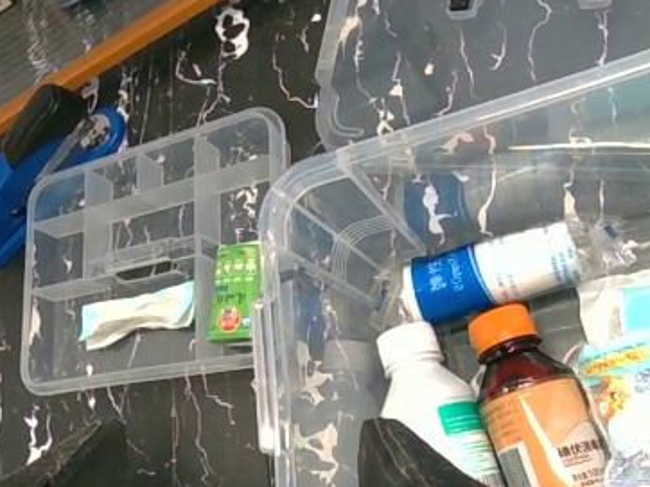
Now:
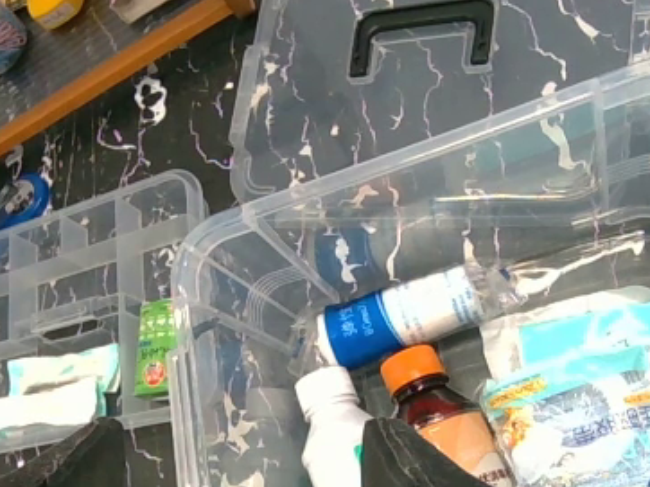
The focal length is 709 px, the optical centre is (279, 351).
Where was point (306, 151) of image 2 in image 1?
[396, 91]
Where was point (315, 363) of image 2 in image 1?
[398, 318]
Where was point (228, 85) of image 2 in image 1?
[316, 17]
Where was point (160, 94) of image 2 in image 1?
[243, 26]
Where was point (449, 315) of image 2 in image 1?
[547, 274]
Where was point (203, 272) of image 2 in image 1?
[290, 218]
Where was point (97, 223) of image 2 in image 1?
[174, 161]
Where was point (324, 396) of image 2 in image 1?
[406, 352]
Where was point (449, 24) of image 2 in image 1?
out of view
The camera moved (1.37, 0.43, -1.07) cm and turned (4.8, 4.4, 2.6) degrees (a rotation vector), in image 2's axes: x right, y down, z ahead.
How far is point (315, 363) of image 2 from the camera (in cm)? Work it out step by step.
Same point in image 1: (398, 318)
Lens distortion: small
Without the rotation = (398, 318) rotated by (-4.8, -4.4, -2.6) degrees = (342, 373)
Disparity in x = 342 - 315 = 27 px
Pixels from centre = 342 - 279 = 63 px
Depth = (focal length × move right - pixels from centre × move ahead) / disparity = (709 × 1.37 - 63 × (-1.07)) / 27 = (971.33 - (-67.41)) / 27 = 1038.74 / 27 = 38.5 cm
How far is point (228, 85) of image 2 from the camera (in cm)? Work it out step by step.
Same point in image 1: (316, 17)
Lens distortion: small
Without the rotation = (316, 17) rotated by (-4.8, -4.4, -2.6) degrees = (248, 87)
Disparity in x = 248 - 228 = 20 px
Pixels from centre = 248 - 279 = -31 px
Depth = (focal length × move right - pixels from centre × move ahead) / disparity = (709 × 1.37 - (-31) × (-1.07)) / 20 = (971.33 - 33.17) / 20 = 938.16 / 20 = 46.9 cm
